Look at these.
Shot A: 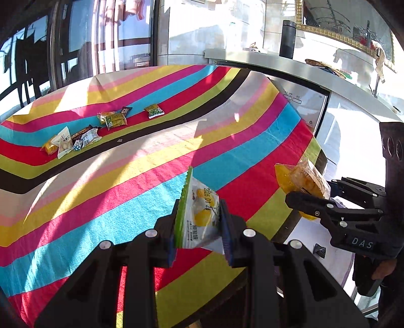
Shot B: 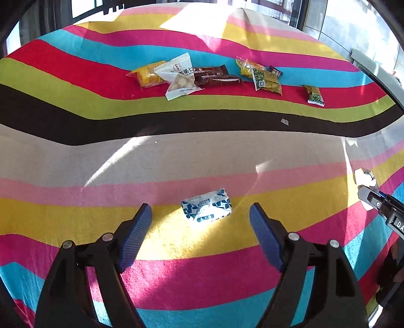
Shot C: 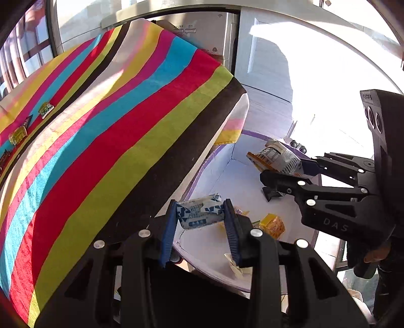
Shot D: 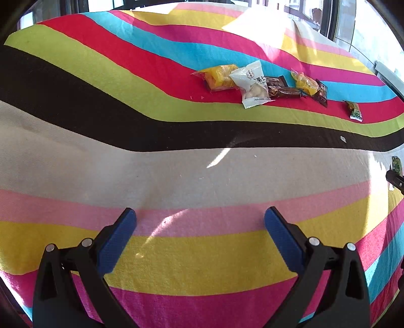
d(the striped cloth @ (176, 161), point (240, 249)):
9.4cm
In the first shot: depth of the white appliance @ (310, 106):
38.0cm
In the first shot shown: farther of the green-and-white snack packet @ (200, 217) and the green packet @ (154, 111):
the green packet
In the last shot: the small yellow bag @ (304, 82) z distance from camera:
23.1cm
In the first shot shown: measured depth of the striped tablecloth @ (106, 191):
21.8cm
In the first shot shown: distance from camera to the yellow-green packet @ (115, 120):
39.3cm
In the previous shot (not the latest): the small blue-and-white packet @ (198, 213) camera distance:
10.8cm
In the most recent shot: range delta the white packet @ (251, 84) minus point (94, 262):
13.9cm
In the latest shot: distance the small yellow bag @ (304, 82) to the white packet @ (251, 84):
15.6cm
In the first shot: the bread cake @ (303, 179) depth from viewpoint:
12.7cm
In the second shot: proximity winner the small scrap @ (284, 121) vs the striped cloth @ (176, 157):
the striped cloth
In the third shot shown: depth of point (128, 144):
17.5cm
